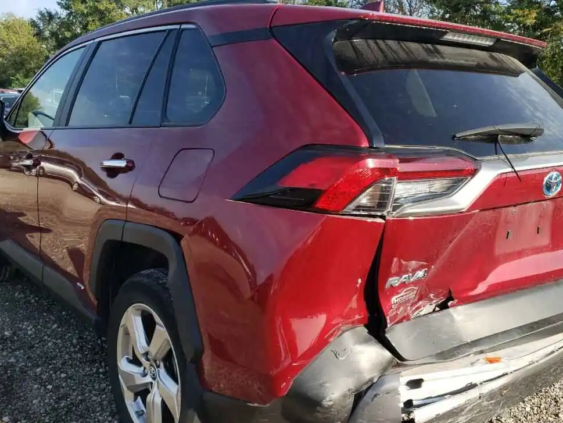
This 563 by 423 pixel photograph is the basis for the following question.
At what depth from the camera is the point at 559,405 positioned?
2.93m

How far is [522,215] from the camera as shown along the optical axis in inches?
80.3

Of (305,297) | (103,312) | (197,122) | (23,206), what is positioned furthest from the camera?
(23,206)

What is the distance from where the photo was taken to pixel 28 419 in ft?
9.03

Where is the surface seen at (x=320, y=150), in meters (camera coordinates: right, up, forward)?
(0.12, 0.18, 1.72)

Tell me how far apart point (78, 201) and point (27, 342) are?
1.36 meters

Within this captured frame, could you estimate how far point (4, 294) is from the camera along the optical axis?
4409 mm

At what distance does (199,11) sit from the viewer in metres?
2.37

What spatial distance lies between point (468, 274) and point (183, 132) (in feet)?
3.78

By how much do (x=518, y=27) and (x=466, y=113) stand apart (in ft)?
116

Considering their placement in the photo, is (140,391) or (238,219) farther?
(140,391)

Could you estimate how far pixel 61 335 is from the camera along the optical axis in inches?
146

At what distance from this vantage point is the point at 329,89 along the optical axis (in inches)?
71.7

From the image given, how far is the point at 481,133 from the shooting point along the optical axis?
1952mm

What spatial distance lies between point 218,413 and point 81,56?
2.32 metres

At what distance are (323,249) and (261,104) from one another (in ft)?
1.82

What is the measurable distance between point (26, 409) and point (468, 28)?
2.66 metres

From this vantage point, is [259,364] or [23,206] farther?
[23,206]

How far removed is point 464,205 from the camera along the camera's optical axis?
5.93 ft

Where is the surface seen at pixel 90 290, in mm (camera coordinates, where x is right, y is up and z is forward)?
(-896, -369, 2697)

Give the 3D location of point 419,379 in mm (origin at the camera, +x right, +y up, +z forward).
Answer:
(436, -528, 1809)

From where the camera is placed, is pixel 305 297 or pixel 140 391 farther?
pixel 140 391

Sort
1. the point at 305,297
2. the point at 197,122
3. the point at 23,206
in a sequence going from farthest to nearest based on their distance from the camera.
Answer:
the point at 23,206 > the point at 197,122 > the point at 305,297
